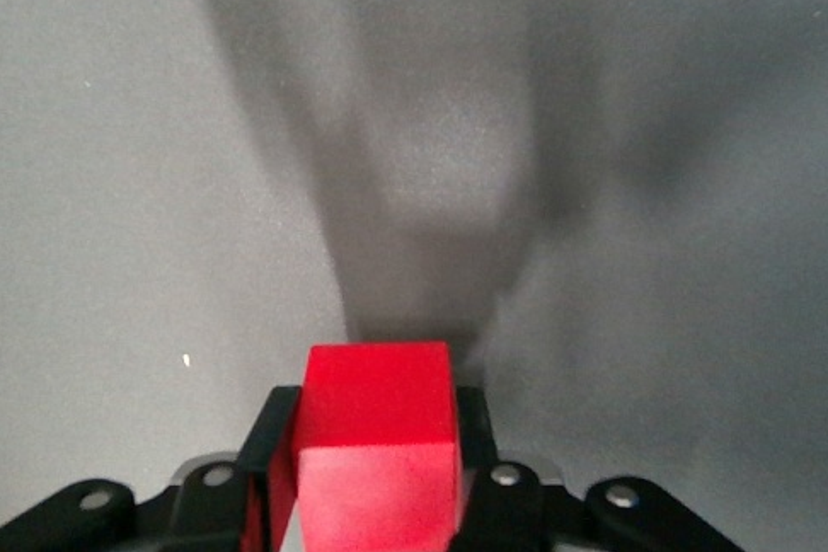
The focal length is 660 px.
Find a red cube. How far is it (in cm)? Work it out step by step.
Pixel: (377, 445)
Endpoints: (294, 453), (459, 448)
Span in pixels = √((459 - 294)² + (453 - 448)²) = 165 px
Physical span ≈ 3.4 cm
Distance = focal length · physical span / span in pixels = 660 · 3.4 / 165 = 13.6 cm
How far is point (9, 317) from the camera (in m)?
0.20
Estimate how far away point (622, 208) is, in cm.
16.2
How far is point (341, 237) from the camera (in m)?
0.17
